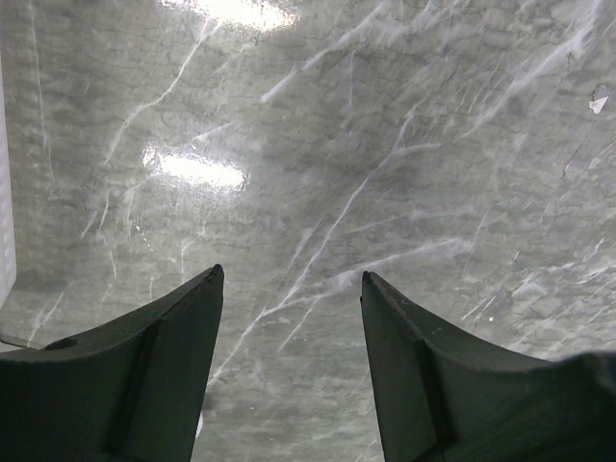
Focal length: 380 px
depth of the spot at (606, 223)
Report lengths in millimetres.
It's 254 millimetres away.
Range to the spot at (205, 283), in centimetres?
Maybe 12.4 centimetres.
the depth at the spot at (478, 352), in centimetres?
Looks like 7.3 centimetres.
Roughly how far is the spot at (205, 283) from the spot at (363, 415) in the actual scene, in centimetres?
Estimated: 26.3 centimetres.
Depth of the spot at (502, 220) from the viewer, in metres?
It's 0.250 metres away.
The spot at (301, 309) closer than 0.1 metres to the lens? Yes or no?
No.
